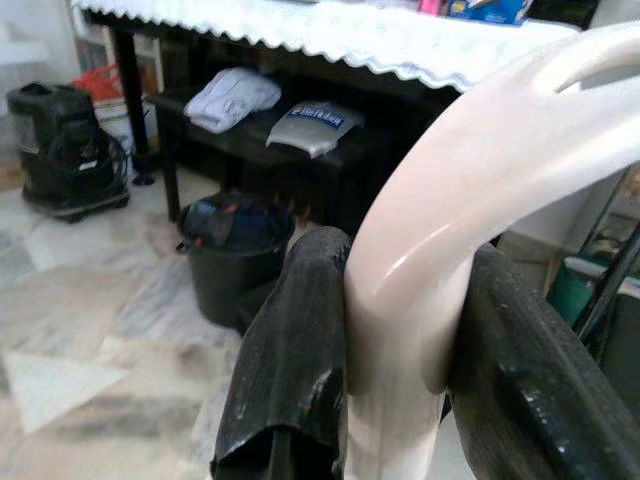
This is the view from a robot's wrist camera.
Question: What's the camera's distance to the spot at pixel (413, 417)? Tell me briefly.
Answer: Looks like 8.1 cm.

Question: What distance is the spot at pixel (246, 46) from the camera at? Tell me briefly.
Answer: 101.6 cm.

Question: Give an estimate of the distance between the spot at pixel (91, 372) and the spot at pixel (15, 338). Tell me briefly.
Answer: Around 22.6 cm.

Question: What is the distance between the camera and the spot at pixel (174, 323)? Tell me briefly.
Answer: That's 105.0 cm.

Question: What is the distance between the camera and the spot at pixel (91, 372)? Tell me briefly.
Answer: It's roughly 91.3 cm from the lens.

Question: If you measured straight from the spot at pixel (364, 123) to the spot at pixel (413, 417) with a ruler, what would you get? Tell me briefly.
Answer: That's roughly 103.5 cm.

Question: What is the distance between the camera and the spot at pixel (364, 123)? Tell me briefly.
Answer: Around 106.4 cm.

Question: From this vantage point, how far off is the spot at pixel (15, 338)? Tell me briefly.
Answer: Somewhere near 96.1 cm.

